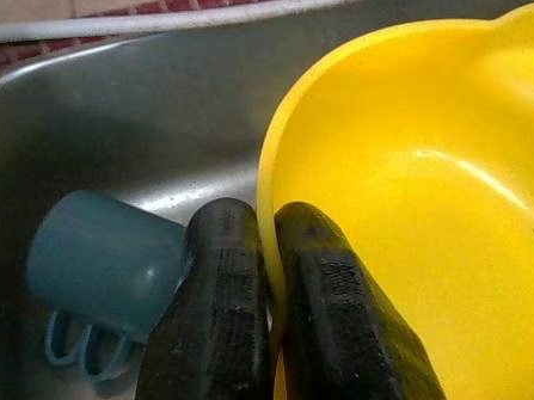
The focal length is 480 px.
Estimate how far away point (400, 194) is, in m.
0.15
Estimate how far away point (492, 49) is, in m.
0.14
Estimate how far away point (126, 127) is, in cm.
33.1
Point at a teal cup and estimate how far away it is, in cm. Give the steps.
Position in the image: (104, 263)
Edge pixels: (64, 364), (131, 206)
Size in the image = sqrt((131 - 64)**2 + (364 - 206)**2) = 172 px
True size ~ 10.6 cm
Depth = focal length * true size / size in the image = 480 * 10.6 / 172 = 29.6 cm
